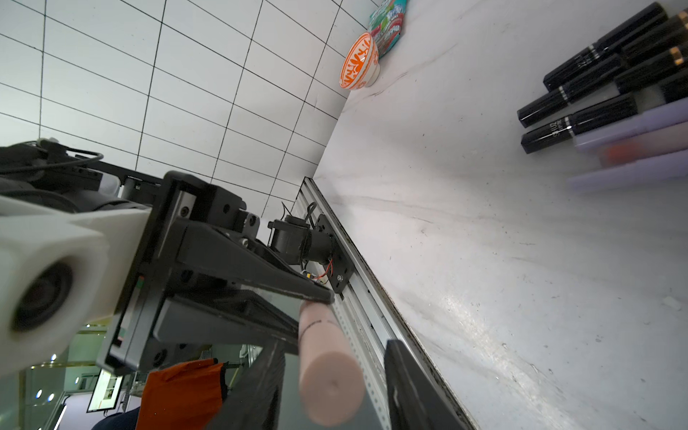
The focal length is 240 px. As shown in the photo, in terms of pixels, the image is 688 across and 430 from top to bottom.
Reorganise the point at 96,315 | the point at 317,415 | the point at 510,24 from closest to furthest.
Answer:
1. the point at 317,415
2. the point at 96,315
3. the point at 510,24

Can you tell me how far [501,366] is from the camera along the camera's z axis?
0.246 m

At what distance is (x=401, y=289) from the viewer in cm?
36.8

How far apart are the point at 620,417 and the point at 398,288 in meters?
0.225

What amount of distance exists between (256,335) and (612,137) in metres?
0.305

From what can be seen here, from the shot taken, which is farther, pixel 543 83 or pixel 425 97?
pixel 425 97

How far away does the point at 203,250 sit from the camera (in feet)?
0.364

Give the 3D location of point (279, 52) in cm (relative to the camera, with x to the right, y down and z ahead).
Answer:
(-16.4, -38.4, 60.5)

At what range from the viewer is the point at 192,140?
0.614m

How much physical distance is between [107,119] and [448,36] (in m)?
0.726

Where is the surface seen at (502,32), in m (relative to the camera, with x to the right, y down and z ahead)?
(0.209, -0.225, 0.330)

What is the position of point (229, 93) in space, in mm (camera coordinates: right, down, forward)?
(-292, -288, 599)

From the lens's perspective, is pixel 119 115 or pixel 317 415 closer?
pixel 317 415

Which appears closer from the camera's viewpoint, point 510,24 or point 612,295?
point 612,295

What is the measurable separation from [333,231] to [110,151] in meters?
0.566

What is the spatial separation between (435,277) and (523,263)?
0.101 meters

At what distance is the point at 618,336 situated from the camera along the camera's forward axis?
19.2 cm

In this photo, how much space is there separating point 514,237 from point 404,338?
0.186m

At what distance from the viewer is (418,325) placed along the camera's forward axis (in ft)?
1.083

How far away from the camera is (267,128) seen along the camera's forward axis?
0.674 meters

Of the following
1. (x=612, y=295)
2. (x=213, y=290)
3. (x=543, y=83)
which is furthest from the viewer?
(x=543, y=83)

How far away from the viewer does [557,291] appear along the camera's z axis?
0.226 m

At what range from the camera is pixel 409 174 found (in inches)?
16.19
